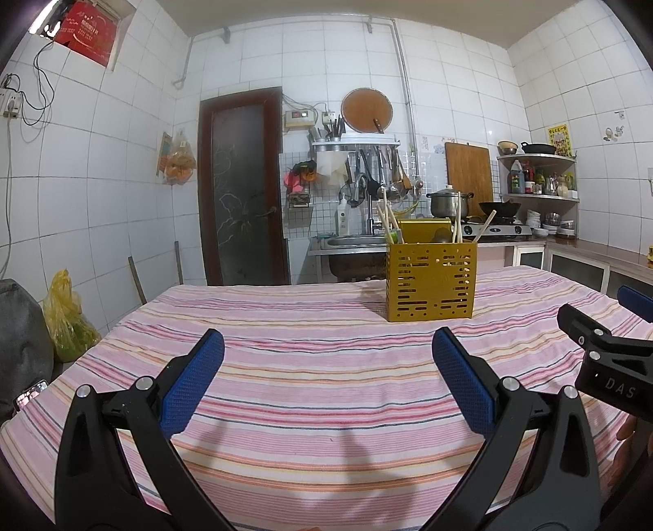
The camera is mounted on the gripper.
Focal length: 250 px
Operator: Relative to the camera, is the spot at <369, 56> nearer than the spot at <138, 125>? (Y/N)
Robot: N.
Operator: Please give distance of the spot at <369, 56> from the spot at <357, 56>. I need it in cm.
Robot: 9.9
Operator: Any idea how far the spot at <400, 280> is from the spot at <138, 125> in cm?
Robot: 176.0
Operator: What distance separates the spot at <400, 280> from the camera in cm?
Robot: 39.0
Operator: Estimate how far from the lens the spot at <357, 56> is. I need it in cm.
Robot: 148.1
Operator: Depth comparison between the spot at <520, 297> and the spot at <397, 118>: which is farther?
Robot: spot at <397, 118>
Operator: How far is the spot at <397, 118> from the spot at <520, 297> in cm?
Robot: 162.8
